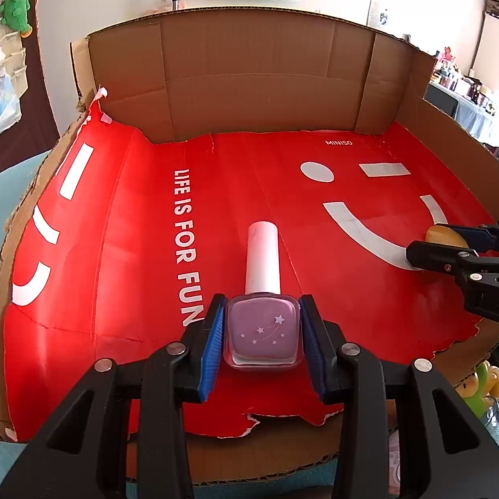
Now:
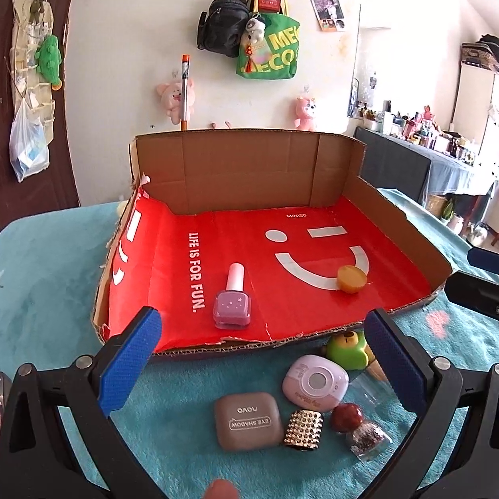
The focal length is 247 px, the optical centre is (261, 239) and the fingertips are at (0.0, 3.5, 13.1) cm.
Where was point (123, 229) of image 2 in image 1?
[47, 182]
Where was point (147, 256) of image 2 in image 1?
[97, 223]
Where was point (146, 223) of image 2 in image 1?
[99, 163]
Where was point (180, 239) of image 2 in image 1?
[160, 182]
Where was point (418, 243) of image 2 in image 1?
out of view
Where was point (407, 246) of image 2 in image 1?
[489, 198]
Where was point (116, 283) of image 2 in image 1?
[28, 299]
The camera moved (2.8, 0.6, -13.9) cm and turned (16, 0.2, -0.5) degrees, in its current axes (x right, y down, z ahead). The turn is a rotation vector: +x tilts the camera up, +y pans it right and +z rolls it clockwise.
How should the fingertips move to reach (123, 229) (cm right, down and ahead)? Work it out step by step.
In image 1: (47, 182)
Lens distortion: too large to triangulate
Estimated depth: about 24.8 cm
Right of the camera: about -15.6 cm
Down from the camera: about -1.1 cm
Offset = (right, down, depth) - fingertips = (-15.6, -1.1, 24.8) - (0.0, 3.5, 13.1) = (-15.6, -4.6, 11.7) cm
Between the fingers? no
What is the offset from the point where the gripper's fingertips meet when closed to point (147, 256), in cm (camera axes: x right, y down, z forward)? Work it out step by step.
In image 1: (97, 223)
Lens distortion: too large to triangulate
Estimated depth: about 26.8 cm
Right of the camera: about -13.4 cm
Down from the camera: about 2.0 cm
Offset = (right, down, depth) - fingertips = (-13.4, 2.0, 26.8) - (0.0, 3.5, 13.1) = (-13.4, -1.5, 13.7) cm
Between the fingers? no
